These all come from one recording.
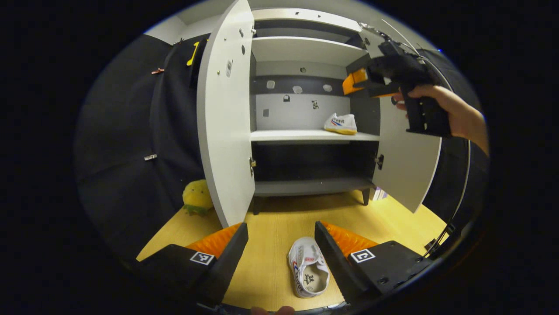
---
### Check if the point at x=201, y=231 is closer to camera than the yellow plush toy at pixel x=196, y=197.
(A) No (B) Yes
(B) Yes

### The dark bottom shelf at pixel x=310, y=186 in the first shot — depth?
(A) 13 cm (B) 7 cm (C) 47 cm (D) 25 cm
(C) 47 cm

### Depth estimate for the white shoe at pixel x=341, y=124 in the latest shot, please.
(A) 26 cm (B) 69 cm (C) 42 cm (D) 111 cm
(C) 42 cm

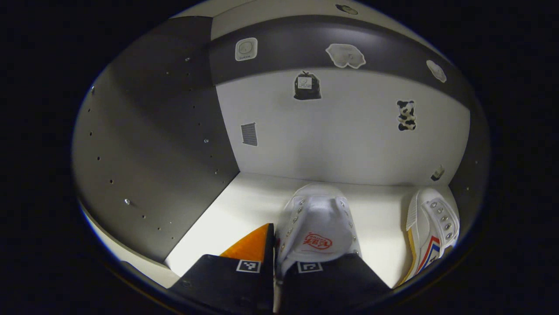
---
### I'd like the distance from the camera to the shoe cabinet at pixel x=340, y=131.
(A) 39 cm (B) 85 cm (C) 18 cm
(C) 18 cm

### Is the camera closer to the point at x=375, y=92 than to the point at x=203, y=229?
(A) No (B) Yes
(B) Yes

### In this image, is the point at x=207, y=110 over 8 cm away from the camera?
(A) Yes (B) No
(A) Yes

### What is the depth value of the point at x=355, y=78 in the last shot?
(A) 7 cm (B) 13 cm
(B) 13 cm

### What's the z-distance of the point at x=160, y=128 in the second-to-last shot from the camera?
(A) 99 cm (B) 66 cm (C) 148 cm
(B) 66 cm

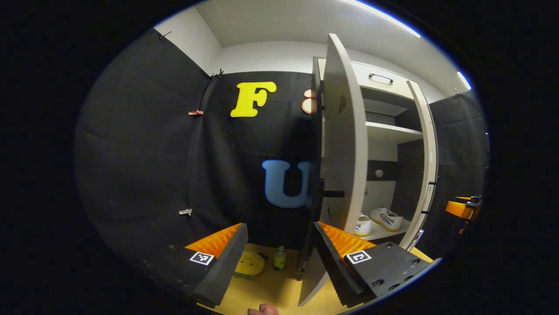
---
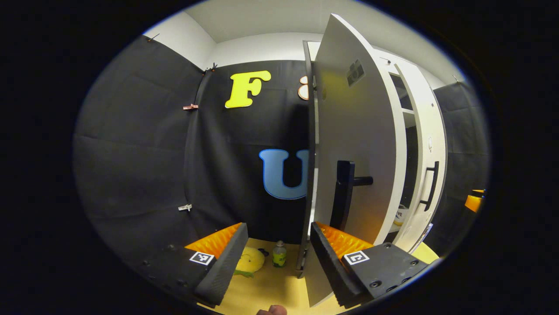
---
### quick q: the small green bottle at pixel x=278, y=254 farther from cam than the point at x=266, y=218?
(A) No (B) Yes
(A) No

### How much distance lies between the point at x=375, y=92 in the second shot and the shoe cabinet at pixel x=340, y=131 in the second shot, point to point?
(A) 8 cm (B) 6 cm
(A) 8 cm

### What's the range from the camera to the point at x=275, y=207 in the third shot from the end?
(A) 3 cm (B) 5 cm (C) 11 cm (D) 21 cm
(D) 21 cm

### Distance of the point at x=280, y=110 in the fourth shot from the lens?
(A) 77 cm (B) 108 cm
(A) 77 cm

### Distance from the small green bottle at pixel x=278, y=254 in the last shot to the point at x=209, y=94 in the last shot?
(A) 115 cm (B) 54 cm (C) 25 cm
(A) 115 cm

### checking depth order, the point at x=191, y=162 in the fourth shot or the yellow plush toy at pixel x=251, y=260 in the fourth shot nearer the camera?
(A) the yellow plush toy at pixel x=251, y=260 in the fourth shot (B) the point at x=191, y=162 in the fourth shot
(A) the yellow plush toy at pixel x=251, y=260 in the fourth shot

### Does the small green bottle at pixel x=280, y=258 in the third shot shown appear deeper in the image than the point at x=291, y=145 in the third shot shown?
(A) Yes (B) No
(B) No

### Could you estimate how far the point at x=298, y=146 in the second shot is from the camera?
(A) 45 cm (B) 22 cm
(B) 22 cm

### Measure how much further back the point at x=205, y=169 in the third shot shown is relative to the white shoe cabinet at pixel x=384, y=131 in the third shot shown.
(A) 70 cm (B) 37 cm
(B) 37 cm

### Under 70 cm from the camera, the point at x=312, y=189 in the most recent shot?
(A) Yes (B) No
(A) Yes

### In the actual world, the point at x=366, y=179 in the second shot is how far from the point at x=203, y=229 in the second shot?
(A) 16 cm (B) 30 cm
(B) 30 cm

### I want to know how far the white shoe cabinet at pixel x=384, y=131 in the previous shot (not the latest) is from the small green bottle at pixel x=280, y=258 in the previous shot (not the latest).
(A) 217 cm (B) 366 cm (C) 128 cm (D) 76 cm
(D) 76 cm

